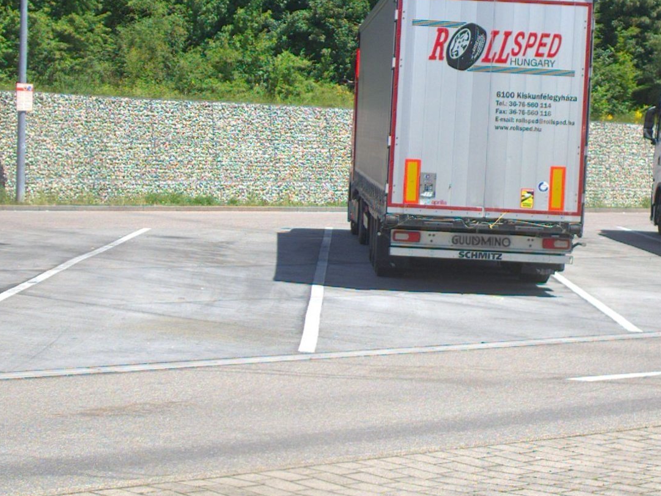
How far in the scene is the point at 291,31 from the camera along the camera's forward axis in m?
58.3

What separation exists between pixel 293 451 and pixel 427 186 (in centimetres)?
1523

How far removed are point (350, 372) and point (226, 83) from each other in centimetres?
3907

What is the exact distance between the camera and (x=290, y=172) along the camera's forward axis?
5443 cm

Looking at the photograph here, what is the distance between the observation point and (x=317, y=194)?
54940 mm

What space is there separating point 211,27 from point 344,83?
4022 mm

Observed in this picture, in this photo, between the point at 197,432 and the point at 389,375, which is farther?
the point at 389,375

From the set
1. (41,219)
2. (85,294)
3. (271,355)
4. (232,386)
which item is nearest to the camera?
(232,386)

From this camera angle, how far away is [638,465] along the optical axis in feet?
34.4

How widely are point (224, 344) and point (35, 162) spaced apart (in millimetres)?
30208

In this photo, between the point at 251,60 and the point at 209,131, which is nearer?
the point at 209,131

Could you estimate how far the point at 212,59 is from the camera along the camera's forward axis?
56.1 meters

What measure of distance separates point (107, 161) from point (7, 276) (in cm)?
2427

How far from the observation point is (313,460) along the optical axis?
11266 millimetres

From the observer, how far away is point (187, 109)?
52.2 metres

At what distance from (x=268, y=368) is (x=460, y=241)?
32.0 ft

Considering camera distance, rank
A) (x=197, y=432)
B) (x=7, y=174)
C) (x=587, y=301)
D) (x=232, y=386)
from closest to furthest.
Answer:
(x=197, y=432) < (x=232, y=386) < (x=587, y=301) < (x=7, y=174)

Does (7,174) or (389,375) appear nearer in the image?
(389,375)

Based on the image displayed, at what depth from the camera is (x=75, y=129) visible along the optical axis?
49.9 metres

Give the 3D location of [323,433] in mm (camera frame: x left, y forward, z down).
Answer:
(39, 12554, 1105)

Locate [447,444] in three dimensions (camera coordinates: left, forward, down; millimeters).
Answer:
(-672, 12079, 1123)

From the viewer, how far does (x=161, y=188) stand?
168 feet

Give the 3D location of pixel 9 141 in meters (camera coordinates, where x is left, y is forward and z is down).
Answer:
(7.40, 48.40, -2.44)
